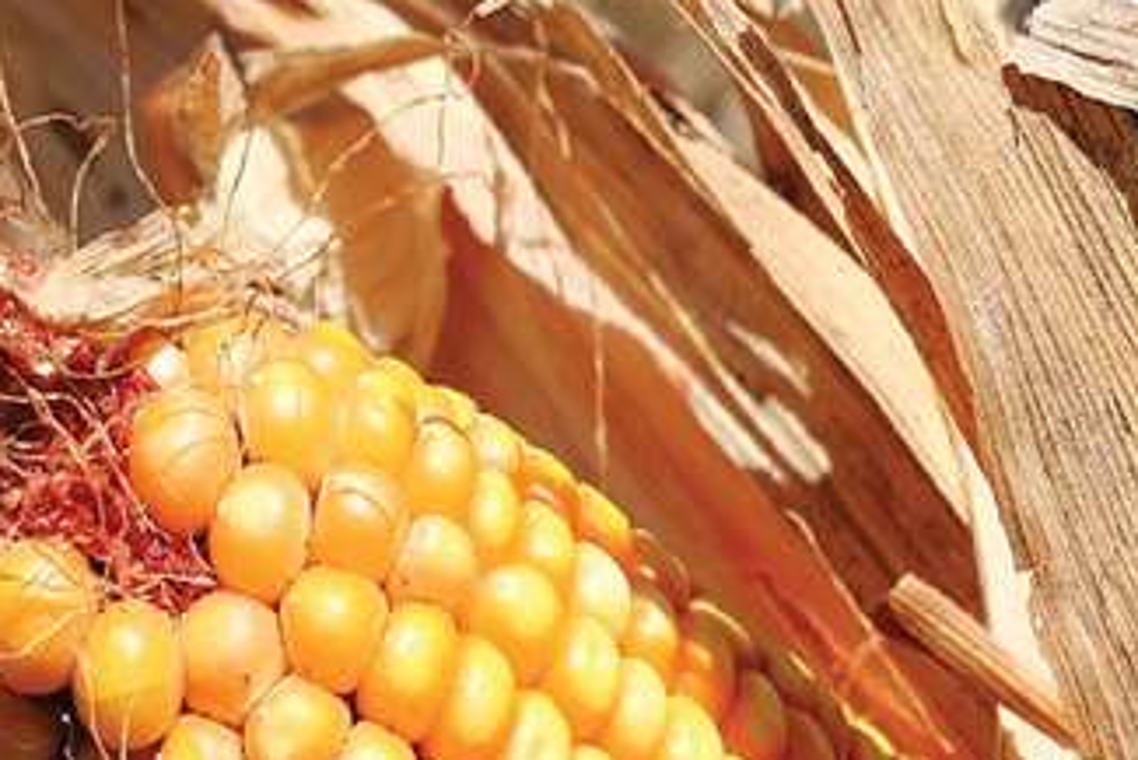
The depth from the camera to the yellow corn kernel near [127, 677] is 28 centimetres.
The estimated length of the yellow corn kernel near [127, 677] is 1 centimetre.
